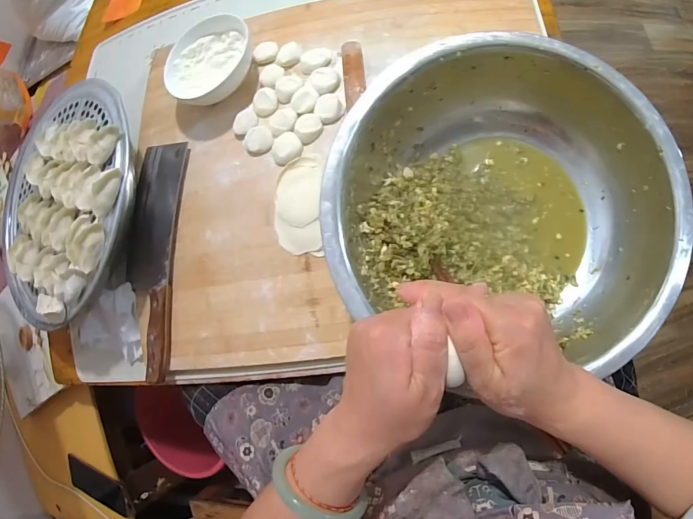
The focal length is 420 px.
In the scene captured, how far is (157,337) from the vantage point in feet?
1.620

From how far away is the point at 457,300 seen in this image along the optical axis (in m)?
0.221

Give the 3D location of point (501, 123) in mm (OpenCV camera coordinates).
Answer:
(173, -159, 441)

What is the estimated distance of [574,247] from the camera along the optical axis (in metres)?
0.416

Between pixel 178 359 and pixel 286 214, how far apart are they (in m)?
0.242

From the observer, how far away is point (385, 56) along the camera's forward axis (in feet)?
1.637

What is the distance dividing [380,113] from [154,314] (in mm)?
371

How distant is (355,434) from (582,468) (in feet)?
0.695

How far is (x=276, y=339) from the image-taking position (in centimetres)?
48.4

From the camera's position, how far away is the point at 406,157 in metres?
0.449

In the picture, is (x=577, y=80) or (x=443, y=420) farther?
(x=443, y=420)

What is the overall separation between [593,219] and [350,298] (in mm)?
288

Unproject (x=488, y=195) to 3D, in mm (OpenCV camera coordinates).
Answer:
(157, -72, 444)

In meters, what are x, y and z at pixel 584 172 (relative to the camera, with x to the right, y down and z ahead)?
(0.266, -0.102, 0.410)

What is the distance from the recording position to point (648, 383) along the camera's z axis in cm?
82.2

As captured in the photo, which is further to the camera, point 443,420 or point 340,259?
point 443,420

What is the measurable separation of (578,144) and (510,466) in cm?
35.3

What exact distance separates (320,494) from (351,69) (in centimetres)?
43.9

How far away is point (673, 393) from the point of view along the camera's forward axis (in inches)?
31.57

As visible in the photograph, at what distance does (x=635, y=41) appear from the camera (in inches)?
40.81
